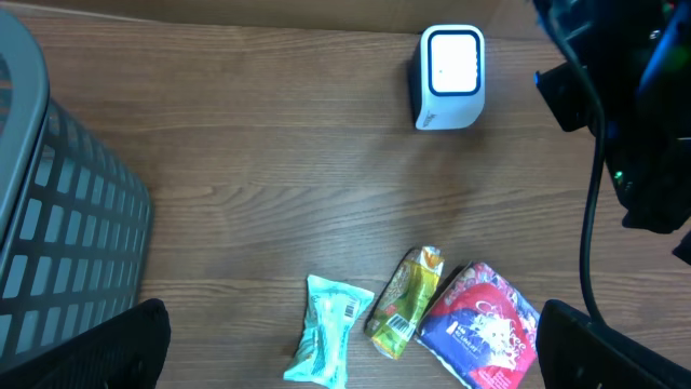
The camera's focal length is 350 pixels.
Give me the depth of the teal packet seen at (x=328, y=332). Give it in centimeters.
41.6 cm.
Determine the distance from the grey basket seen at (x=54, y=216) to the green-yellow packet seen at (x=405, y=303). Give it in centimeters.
34.5 cm.
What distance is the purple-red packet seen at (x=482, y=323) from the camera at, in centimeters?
40.7 cm.
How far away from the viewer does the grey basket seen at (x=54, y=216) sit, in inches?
9.8 in.
